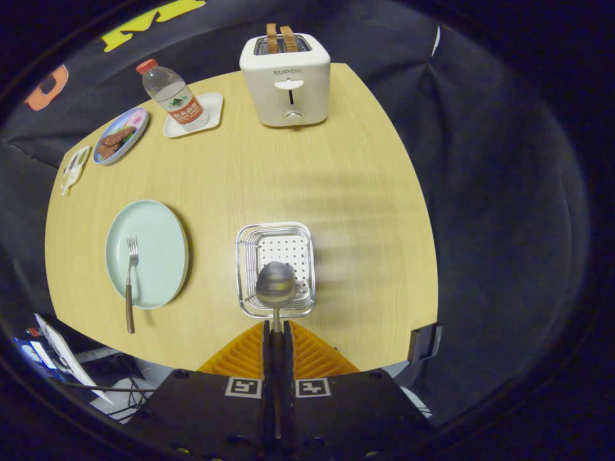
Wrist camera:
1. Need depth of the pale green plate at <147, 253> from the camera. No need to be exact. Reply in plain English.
From the lens, the pale green plate at <147, 253> is about 28 cm away.
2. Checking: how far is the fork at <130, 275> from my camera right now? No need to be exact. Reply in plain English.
In this image, the depth of the fork at <130, 275> is roughly 27 cm.
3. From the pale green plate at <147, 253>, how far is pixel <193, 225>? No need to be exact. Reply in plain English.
The direct distance between the pale green plate at <147, 253> and pixel <193, 225> works out to 11 cm.
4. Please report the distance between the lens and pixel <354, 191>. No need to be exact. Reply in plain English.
The depth of pixel <354, 191> is 32 cm.
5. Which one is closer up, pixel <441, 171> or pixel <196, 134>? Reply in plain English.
From the camera's viewpoint, the closer of pixel <441, 171> and pixel <196, 134> is pixel <196, 134>.
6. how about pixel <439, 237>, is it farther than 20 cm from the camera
yep
